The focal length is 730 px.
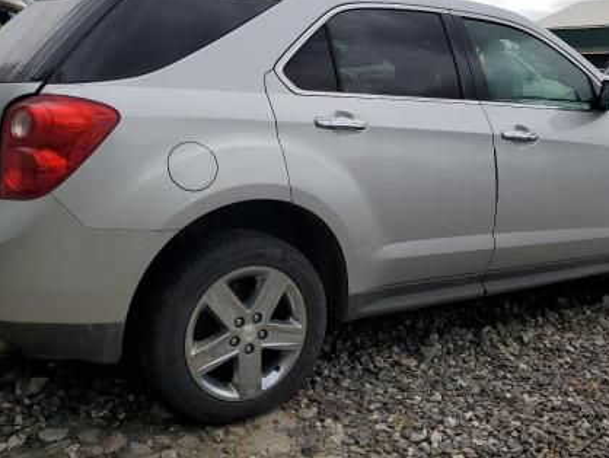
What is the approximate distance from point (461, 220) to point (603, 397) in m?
0.98

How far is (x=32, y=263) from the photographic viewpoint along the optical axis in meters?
2.34

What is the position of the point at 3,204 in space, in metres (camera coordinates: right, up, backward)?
(-0.97, 0.08, -2.38)

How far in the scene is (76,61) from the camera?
2457 millimetres

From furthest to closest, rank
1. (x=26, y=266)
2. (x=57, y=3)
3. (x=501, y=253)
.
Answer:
(x=501, y=253)
(x=57, y=3)
(x=26, y=266)

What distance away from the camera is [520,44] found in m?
3.64

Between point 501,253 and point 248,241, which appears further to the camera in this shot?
point 501,253

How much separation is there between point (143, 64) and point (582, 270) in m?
2.53

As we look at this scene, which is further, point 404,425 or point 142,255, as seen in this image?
point 404,425

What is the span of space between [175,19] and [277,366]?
1352mm

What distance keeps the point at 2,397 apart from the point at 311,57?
181 cm

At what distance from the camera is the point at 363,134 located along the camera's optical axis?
113 inches

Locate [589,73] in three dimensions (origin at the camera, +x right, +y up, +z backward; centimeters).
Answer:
(151, 82, -381)

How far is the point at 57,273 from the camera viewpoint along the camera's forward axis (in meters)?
2.36

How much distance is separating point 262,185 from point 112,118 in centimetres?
56

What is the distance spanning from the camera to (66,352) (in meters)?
2.47

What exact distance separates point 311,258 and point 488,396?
992 mm

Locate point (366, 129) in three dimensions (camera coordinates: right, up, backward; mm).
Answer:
(245, 395, -2882)

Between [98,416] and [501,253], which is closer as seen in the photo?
[98,416]

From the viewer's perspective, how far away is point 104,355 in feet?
8.22

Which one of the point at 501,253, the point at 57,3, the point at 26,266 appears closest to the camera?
the point at 26,266

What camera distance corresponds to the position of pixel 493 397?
3.15 m

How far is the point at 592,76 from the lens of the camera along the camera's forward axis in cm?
383
